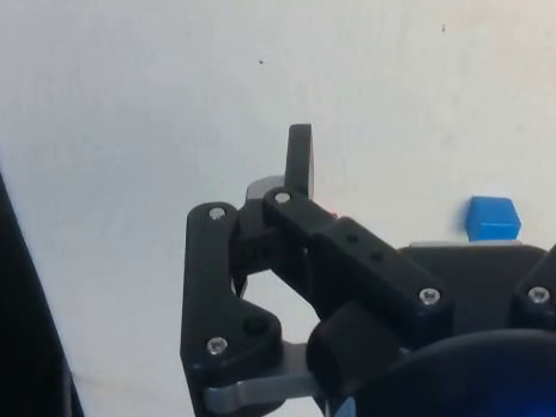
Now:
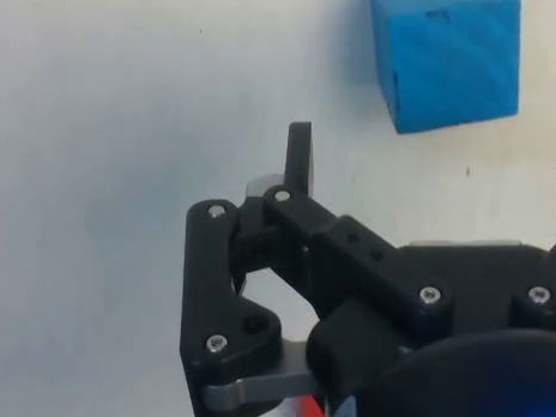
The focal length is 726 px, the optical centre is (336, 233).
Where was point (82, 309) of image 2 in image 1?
[123, 131]
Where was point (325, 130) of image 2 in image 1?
out of view
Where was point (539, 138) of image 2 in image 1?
[503, 1]
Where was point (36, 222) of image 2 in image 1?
[91, 50]
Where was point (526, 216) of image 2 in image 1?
[490, 70]
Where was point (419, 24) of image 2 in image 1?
out of view
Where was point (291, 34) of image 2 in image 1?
out of view
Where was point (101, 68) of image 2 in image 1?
out of view
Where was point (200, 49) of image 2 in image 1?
out of view
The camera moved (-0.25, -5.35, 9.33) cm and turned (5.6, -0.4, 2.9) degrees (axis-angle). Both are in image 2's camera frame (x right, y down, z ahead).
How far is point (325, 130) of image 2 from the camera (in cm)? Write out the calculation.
In image 1: out of view, so can't triangulate
Depth ≈ 34.4 cm
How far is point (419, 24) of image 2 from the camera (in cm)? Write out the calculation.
In image 1: out of view, so can't triangulate
Depth ≈ 26.5 cm
